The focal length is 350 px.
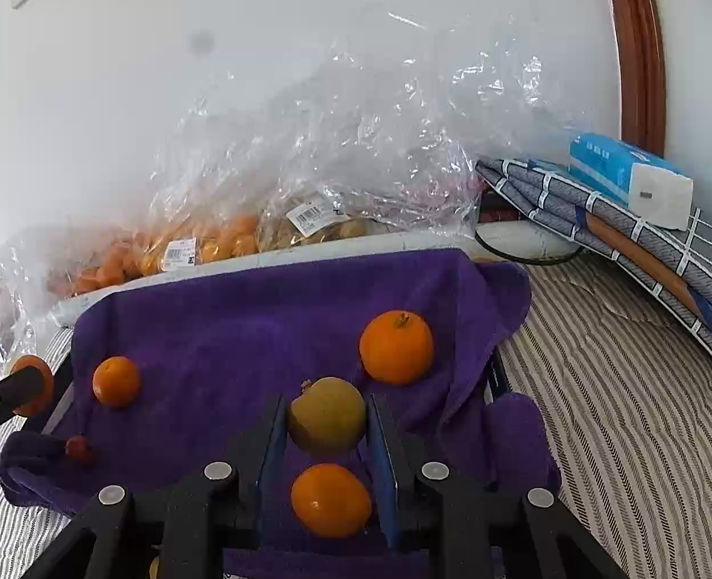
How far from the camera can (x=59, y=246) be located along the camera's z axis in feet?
1.043

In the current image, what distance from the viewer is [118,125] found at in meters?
0.351

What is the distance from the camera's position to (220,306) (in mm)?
277

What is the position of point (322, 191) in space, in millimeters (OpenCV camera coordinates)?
(-30, -90, 315)

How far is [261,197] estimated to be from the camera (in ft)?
1.227

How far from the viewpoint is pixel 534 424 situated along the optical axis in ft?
0.439

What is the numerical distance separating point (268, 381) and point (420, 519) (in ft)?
0.556

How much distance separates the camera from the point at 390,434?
0.090m

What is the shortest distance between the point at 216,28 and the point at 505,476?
0.480 metres

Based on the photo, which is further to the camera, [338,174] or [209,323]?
[338,174]

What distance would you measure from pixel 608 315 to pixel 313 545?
0.251 meters

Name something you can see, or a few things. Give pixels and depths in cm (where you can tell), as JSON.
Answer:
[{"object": "towel", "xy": [234, 337], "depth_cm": 25.7}, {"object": "yellow-green fruit", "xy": [327, 421], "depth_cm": 10.1}, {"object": "orange", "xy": [395, 347], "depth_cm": 18.8}, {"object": "checked cloth", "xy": [663, 245]}, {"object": "blue tissue pack", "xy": [629, 176]}, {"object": "red fruit", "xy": [78, 447], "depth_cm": 16.5}]

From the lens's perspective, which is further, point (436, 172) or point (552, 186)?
point (436, 172)

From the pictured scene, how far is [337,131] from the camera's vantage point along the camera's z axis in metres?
0.337

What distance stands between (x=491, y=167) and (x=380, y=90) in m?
0.123

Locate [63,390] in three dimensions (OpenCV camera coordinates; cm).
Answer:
(-24.7, 8.2, 21.5)

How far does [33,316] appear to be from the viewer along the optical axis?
272 mm

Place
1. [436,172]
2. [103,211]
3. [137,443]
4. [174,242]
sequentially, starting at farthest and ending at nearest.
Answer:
[103,211]
[174,242]
[436,172]
[137,443]
